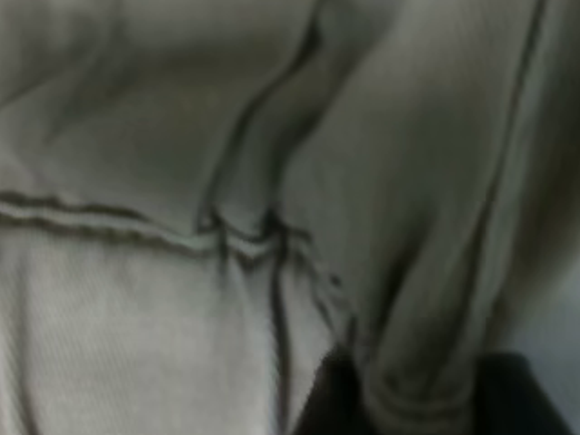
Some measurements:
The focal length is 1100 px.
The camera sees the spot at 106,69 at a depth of 146 mm.
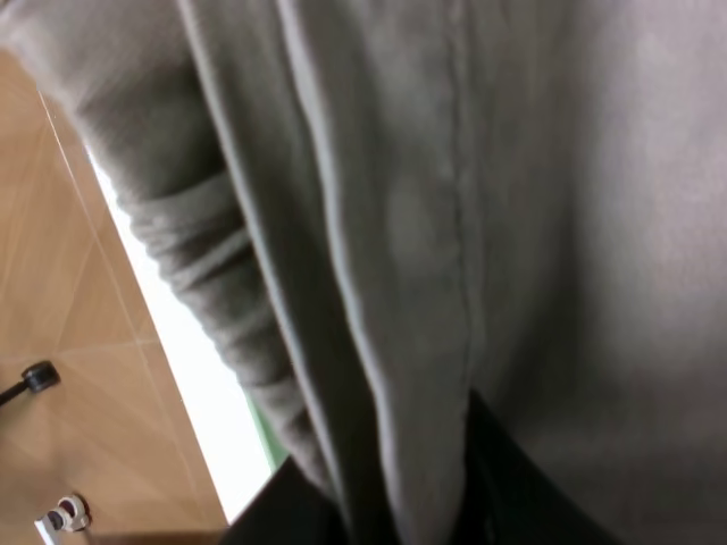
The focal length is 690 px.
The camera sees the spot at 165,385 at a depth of 1057 mm.
